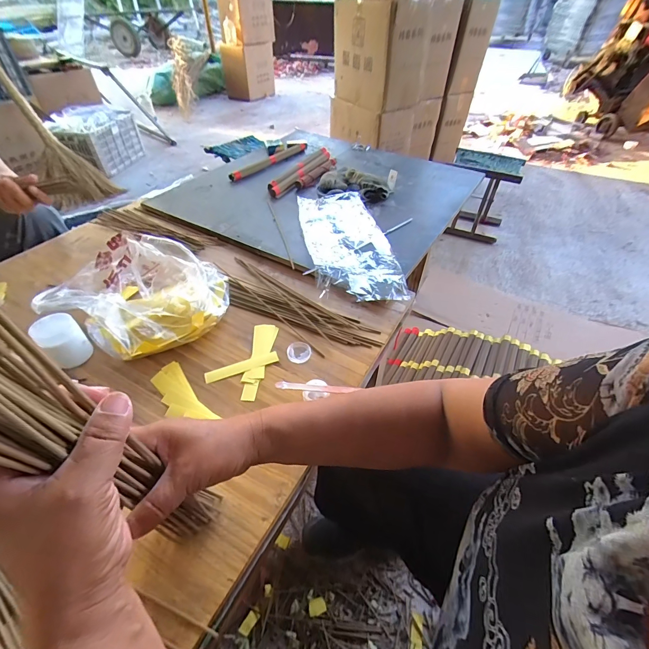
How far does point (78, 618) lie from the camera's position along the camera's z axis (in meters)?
0.158

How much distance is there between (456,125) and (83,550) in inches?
94.10

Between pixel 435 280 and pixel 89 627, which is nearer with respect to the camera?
pixel 89 627

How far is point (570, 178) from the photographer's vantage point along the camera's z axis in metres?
2.011

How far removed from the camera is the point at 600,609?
0.143 meters

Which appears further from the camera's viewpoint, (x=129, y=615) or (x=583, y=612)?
(x=129, y=615)

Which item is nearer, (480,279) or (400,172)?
(400,172)

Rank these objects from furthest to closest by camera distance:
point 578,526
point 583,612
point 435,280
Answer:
point 435,280 → point 578,526 → point 583,612

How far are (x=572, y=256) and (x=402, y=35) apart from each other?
1.247 metres

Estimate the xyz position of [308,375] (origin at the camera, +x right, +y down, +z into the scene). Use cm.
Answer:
(-2.3, 7.7, 50.2)

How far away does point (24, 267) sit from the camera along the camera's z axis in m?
0.672

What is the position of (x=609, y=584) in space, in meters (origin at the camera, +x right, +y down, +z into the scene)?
(0.125, 0.114, 0.146)

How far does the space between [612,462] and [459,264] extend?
4.319ft

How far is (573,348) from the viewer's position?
3.611 ft

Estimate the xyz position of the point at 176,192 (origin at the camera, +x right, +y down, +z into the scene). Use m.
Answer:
(-0.382, -0.341, 0.864)

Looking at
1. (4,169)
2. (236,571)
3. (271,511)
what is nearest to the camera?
(236,571)

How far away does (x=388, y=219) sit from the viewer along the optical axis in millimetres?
784

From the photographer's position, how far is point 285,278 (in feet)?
2.164

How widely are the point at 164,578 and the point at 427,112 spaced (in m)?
2.158

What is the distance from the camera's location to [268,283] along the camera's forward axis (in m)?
0.646

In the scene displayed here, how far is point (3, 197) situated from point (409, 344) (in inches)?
39.83

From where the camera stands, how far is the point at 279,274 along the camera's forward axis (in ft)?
2.191

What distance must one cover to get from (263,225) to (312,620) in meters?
0.800
